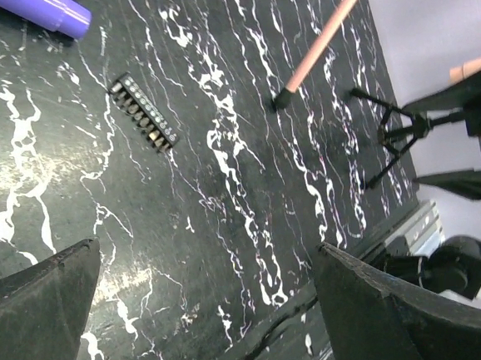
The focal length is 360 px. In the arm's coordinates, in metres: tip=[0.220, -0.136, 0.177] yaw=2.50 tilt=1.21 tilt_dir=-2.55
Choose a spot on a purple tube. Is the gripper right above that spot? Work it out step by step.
Purple tube: pixel (58, 22)
Going straight down, the gripper lands at: (64, 259)
Offset right in the picture ~ -0.028 m
Offset up in the picture ~ 0.176 m
Picture right, in the arm's axes = (cos(yaw), sin(yaw)) = (cos(2.50), sin(2.50)) = (-0.801, 0.598)
Picture up, in the arm's axes = (-sin(yaw), cos(yaw)) = (-0.598, -0.801)
Move = offset right * picture right + offset up * picture up = -0.028 * (-0.801, 0.598) + 0.176 * (-0.598, -0.801) = (-0.083, -0.158) m
Goal = tip + move = (0.220, -0.136) + (-0.083, -0.158) = (0.137, -0.294) m
Distance to move = sqrt((-0.083)**2 + (-0.158)**2) = 0.178 m
Lined up (within 0.02 m)? 0.178 >= 0.02, so no
